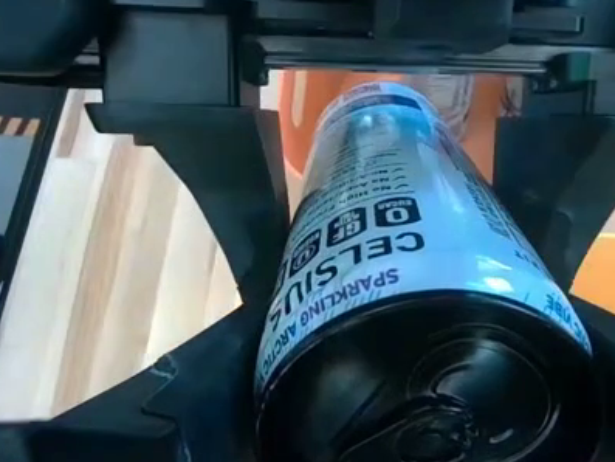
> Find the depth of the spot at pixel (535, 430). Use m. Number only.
0.069
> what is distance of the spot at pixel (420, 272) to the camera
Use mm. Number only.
68
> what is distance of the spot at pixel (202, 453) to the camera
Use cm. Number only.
6.8
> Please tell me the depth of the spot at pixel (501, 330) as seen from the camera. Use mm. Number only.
65
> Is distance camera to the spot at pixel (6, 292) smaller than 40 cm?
nope
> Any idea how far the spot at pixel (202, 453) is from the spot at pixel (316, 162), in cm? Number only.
7.7
